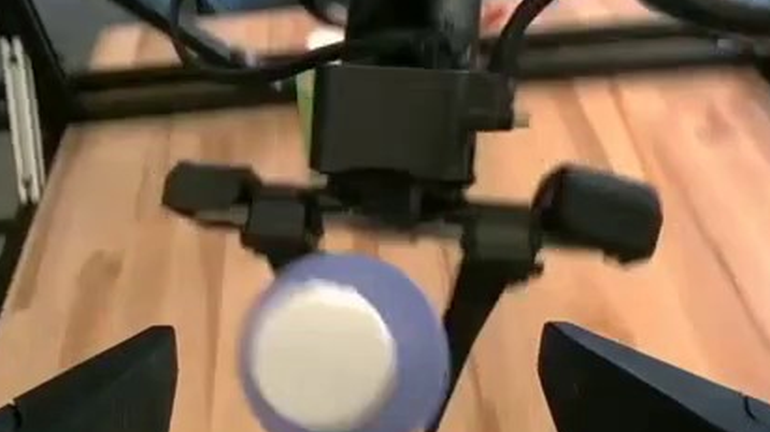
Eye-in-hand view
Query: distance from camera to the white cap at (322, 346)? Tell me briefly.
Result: The camera sees the white cap at (322, 346) at a depth of 4.5 in.
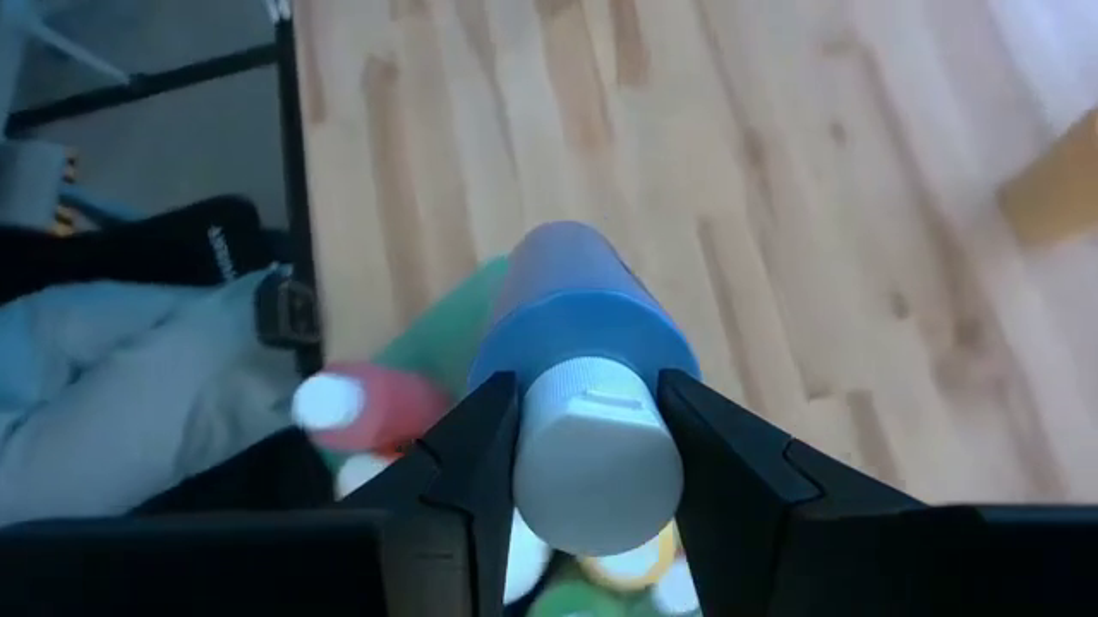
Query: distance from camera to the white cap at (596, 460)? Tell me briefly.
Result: The camera sees the white cap at (596, 460) at a depth of 3.5 in.
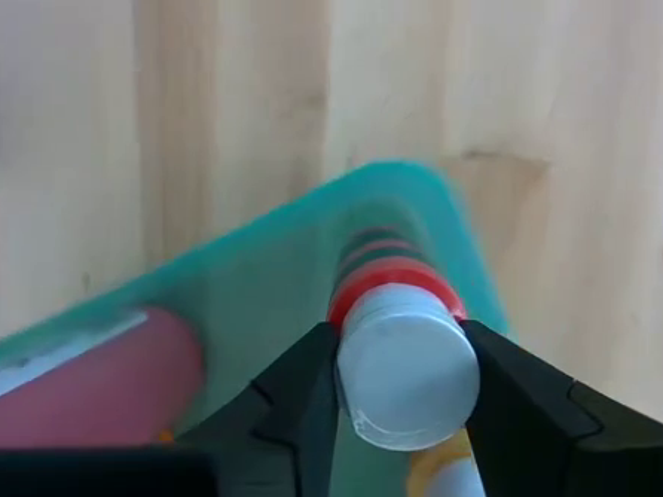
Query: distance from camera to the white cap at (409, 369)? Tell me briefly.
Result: The camera sees the white cap at (409, 369) at a depth of 3.5 in.
